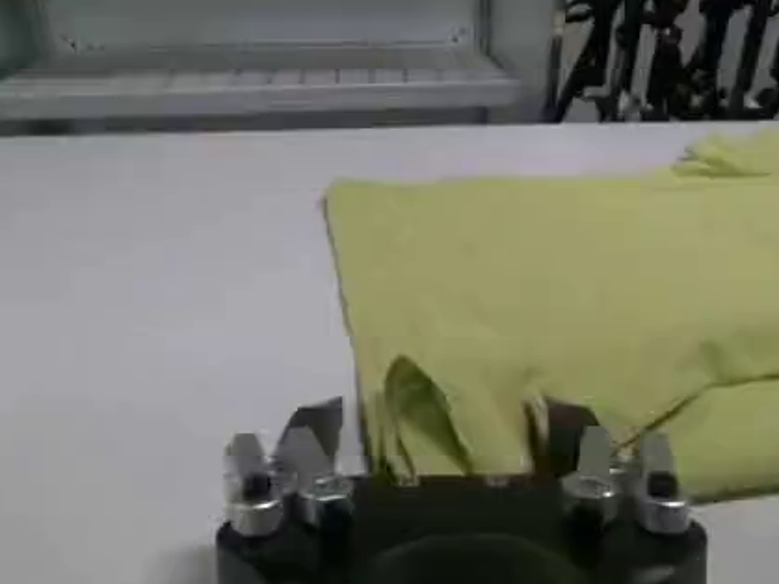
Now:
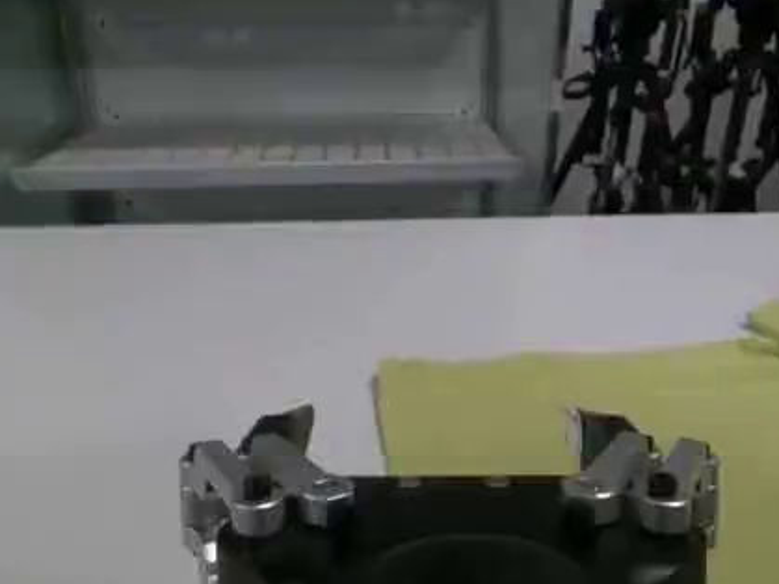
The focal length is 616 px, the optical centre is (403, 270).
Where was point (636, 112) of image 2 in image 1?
[645, 31]
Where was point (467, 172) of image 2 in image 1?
[458, 96]
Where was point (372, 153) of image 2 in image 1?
[355, 77]
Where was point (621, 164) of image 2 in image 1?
[627, 93]
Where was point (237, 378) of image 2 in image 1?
[166, 295]
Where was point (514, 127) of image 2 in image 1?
[510, 54]
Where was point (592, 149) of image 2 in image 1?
[594, 82]
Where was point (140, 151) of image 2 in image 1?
[97, 79]
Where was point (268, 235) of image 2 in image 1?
[225, 144]
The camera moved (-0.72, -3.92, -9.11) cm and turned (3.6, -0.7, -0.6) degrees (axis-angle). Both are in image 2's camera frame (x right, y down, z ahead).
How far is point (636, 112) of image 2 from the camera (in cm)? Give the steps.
Match in image 1: (645, 31)
Lens distortion: small
With the camera's turn undone = (645, 31) rotated by (-3.6, 0.7, 0.6) degrees = (651, 76)
Shift in y = 76 − 112 = -36 px
Pixels from centre = 76 − 270 = -194 px
Depth = (focal length × move down − pixels from centre × move ahead) ÷ shift = (616 × (-3.92) − (-194) × (-9.11)) ÷ (-36) = (-2414.72 − 1767.34) ÷ (-36) = -4182.06 ÷ (-36) = 116.2 cm
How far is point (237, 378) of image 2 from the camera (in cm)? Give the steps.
Match in image 1: (166, 295)
Lens distortion: small
With the camera's turn undone = (166, 295) rotated by (-3.6, 0.7, 0.6) degrees = (173, 331)
Shift in x = 173 − 237 = -64 px
Pixels from centre = 173 − 403 = -230 px
Depth = (focal length × move right − pixels from centre × move ahead) ÷ shift = (616 × (-0.72) − (-230) × (-9.11)) ÷ (-64) = (-443.52 − 2095.3) ÷ (-64) = -2538.82 ÷ (-64) = 39.7 cm
